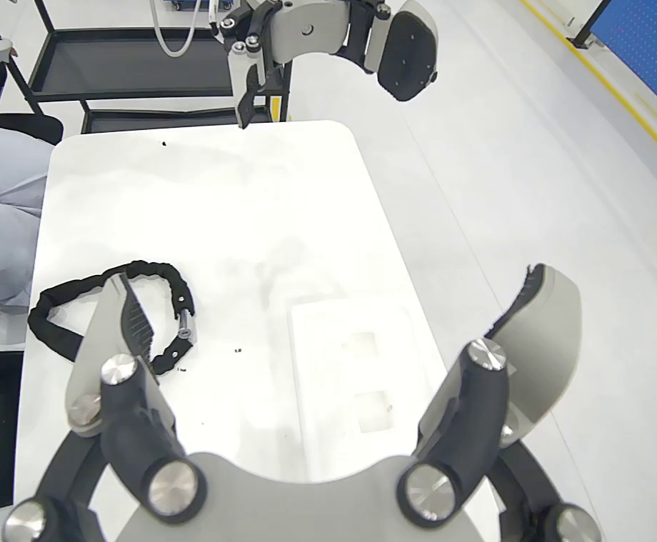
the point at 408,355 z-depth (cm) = 52
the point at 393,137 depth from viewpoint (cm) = 162
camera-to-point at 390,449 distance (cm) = 46
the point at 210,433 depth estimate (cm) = 45
